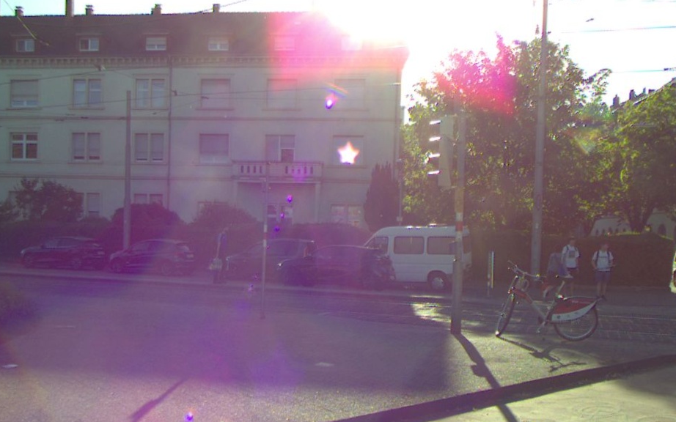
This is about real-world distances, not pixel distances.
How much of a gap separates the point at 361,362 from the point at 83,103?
44059 mm

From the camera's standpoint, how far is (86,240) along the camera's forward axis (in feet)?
101

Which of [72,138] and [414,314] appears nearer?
[414,314]

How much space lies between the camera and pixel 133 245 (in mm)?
29826

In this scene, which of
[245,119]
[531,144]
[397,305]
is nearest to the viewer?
[397,305]

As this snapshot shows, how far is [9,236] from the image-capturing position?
36209mm

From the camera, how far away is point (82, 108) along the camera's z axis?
4775 centimetres

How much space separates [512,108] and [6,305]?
954 inches

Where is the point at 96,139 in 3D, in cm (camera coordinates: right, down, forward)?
(-1628, -465, 4792)

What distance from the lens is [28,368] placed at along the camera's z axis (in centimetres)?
714

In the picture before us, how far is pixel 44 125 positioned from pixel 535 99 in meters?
31.8

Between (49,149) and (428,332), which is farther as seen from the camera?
(49,149)

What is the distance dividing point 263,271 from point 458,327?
1651cm

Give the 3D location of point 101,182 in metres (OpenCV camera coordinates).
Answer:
(-15.88, -1.88, 47.60)

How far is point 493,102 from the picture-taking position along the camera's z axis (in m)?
30.5

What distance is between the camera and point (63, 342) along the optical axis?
8.67 meters

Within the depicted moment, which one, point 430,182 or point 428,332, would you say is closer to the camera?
point 428,332

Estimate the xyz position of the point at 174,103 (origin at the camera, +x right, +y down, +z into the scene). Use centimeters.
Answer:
(-1080, -682, 4763)

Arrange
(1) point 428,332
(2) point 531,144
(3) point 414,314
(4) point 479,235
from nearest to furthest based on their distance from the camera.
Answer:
1. (1) point 428,332
2. (3) point 414,314
3. (4) point 479,235
4. (2) point 531,144

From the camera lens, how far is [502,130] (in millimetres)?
30014

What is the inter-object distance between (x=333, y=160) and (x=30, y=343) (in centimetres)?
3944

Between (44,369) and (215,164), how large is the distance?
134 ft

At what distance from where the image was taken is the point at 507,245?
2754 cm
